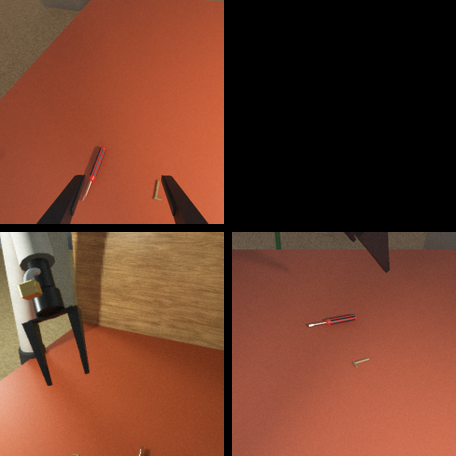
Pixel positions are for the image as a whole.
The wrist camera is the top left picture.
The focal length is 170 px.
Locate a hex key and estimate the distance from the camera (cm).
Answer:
(157,191), 31.4 cm

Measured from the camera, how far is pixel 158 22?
1.763 feet

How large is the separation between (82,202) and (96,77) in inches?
12.75

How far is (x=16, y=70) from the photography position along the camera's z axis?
75.75 inches

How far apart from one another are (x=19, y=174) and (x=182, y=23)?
0.601 meters

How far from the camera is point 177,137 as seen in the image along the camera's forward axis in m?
0.350

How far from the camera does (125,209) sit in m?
0.322

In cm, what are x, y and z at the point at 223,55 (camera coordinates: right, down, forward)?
(27.2, -13.7, 40.2)

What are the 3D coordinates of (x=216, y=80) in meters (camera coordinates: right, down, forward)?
(0.240, -0.071, 0.378)

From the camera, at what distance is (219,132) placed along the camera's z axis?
0.326 meters

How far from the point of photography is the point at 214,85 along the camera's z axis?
37.5 cm

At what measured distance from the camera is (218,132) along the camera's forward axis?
0.326m

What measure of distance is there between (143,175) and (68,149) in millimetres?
191

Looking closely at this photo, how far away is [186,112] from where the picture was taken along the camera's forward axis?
368mm

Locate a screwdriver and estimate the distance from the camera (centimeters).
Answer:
[95, 170], 36.6 centimeters
